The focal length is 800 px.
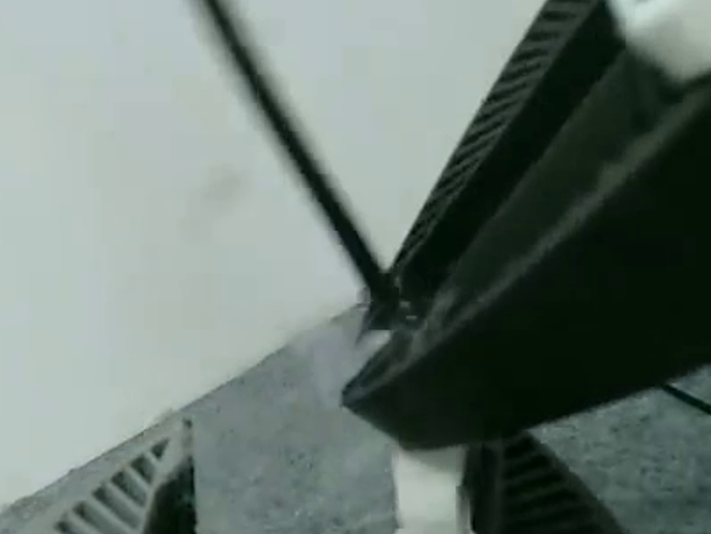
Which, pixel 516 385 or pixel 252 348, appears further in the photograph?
pixel 252 348

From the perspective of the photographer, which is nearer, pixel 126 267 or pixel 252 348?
pixel 126 267

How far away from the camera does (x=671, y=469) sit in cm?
39.3

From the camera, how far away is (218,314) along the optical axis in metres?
0.530

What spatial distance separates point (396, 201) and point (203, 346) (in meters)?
0.182

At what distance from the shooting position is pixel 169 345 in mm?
512

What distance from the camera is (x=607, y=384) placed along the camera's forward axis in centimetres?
8.3

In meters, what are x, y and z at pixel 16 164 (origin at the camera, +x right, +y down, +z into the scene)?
(-0.188, -0.057, 0.434)

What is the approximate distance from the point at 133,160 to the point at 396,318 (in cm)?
37.7

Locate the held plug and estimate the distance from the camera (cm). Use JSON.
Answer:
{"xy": [433, 531], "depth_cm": 12.8}

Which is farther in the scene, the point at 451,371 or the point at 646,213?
the point at 451,371

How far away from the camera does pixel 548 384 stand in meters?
0.088

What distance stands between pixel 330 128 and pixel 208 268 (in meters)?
0.129

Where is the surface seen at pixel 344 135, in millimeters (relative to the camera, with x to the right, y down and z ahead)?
(-8, -91, 560)

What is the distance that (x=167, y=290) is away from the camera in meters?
0.503

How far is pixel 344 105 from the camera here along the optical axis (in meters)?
0.555

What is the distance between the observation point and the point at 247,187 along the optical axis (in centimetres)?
52.3

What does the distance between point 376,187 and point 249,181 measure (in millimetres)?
106
